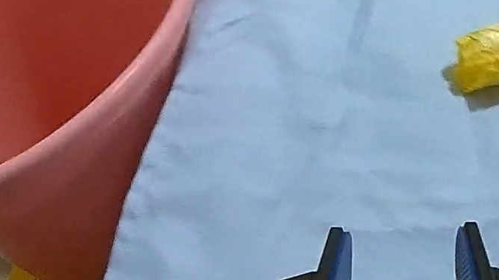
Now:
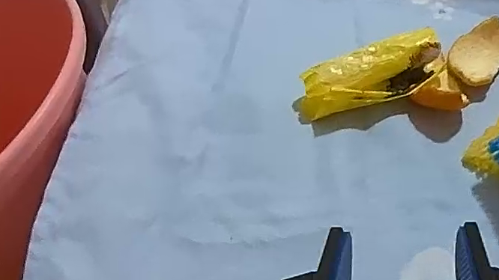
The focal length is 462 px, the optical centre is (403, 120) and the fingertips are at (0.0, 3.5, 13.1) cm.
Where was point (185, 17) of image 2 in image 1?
out of view
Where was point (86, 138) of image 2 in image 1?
[196, 91]
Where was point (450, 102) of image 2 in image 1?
out of view
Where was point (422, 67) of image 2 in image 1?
out of view
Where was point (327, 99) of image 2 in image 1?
[489, 70]
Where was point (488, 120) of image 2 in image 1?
out of view
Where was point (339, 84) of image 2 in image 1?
out of view
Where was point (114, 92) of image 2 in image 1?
[230, 40]
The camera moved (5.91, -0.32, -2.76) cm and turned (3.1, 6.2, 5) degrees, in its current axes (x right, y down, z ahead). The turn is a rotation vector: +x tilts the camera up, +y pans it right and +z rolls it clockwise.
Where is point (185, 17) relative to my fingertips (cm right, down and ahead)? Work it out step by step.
In image 1: out of view, so can't triangulate
Estimated depth: about 29.8 cm
Right of the camera: about -15.5 cm
Down from the camera: about -7.4 cm
Offset = (right, down, depth) - fingertips = (-15.5, -7.4, 29.8) - (0.0, 3.5, 13.1) = (-15.5, -10.9, 16.7) cm
Would closing now pinch that exact spot? no
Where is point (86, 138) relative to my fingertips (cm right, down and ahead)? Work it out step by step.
In image 1: (196, 91)
Lens distortion: too large to triangulate
Estimated depth: about 20.7 cm
Right of the camera: about -17.1 cm
Down from the camera: about 0.9 cm
Offset = (right, down, depth) - fingertips = (-17.1, 0.9, 20.7) - (0.0, 3.5, 13.1) = (-17.1, -2.6, 7.6) cm
Would closing now pinch that exact spot? no
